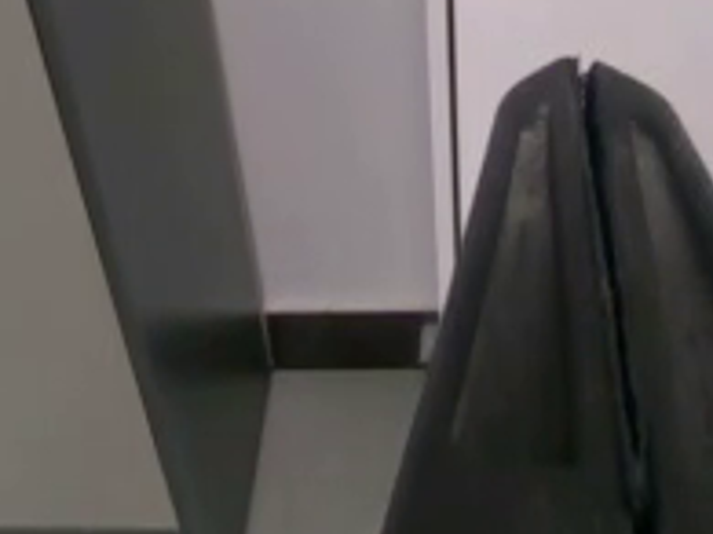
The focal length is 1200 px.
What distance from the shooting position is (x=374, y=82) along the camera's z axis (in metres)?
0.899

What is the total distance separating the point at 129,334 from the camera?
0.714 meters

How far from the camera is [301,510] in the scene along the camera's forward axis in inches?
39.69

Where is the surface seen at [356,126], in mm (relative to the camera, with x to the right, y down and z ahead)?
(4, -111, 929)

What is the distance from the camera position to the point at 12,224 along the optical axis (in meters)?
0.654

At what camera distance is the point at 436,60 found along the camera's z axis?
1.810ft

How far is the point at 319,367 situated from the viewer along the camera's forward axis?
1113 millimetres

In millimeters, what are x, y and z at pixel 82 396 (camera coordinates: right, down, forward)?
(-162, 77, 752)

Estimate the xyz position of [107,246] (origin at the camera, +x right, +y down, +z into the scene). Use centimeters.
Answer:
(-13.1, -1.2, 66.4)

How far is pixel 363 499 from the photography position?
1.010 meters

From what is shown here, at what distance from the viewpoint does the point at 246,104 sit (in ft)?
3.034

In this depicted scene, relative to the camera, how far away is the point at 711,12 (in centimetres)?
51.9
